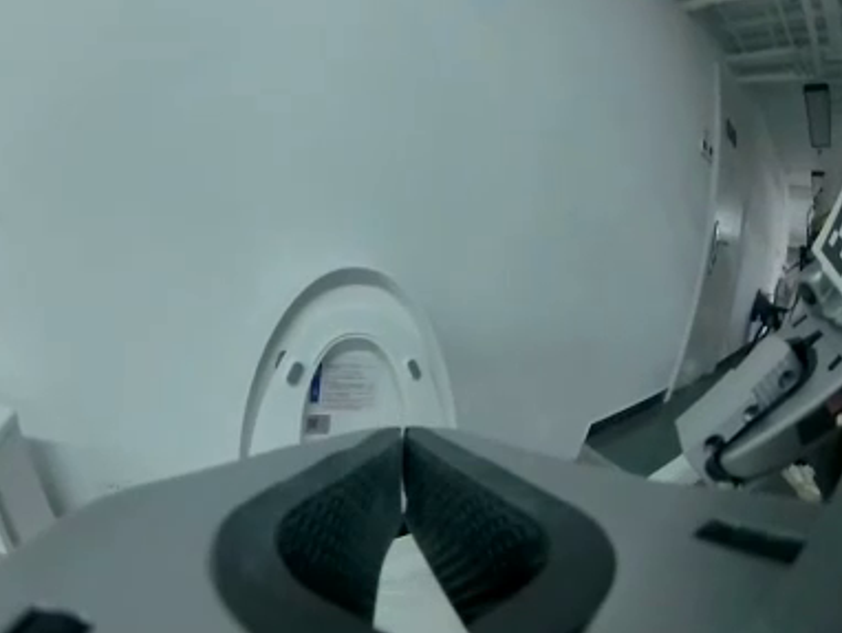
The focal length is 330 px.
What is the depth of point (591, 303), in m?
1.03
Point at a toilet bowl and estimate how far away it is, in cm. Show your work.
Position in the image: (349, 360)
Edge pixels: (258, 367), (437, 342)
Size in pixels = sqrt((437 - 258)**2 + (367 - 342)**2) = 181 px
Actual size ~ 32.9 cm
Distance from the camera = focal length * actual size / size in pixels = 330 * 32.9 / 181 = 60.0 cm
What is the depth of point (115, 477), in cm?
52.2
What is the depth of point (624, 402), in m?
1.29
